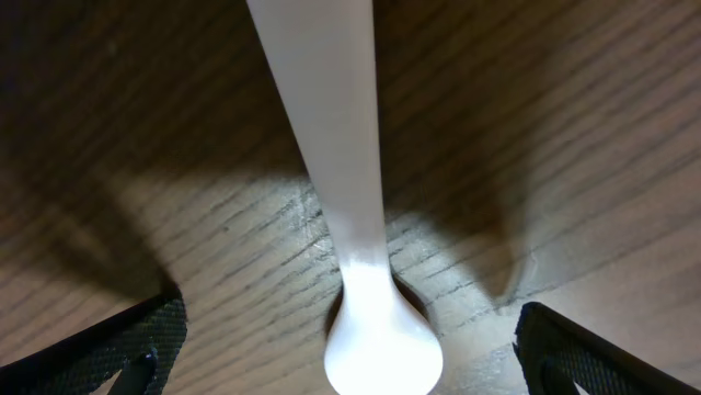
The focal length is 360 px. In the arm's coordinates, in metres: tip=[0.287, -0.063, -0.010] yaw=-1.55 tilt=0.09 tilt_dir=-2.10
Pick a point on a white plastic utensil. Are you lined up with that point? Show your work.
White plastic utensil: at (383, 358)
Where the gripper would land: (345, 321)
Gap right in the picture ≈ 0.011 m
Gap up in the picture ≈ -0.013 m
Picture right, in the arm's axes = (cos(yaw), sin(yaw)) = (cos(-1.55), sin(-1.55)) = (0.021, -1.000)
Picture up, in the arm's axes = (-sin(yaw), cos(yaw)) = (1.000, 0.021)
Move = gap right × picture right + gap up × picture up = 0.011 × (0.021, -1.000) + (-0.013) × (1.000, 0.021) = (-0.013, -0.011) m
New position = tip + move = (0.287, -0.063) + (-0.013, -0.011) = (0.274, -0.074) m
Distance to move = √((-0.013)² + (-0.011)²) = 0.017 m
Lined up (within 0.02 m)? 0.017 < 0.02, so yes
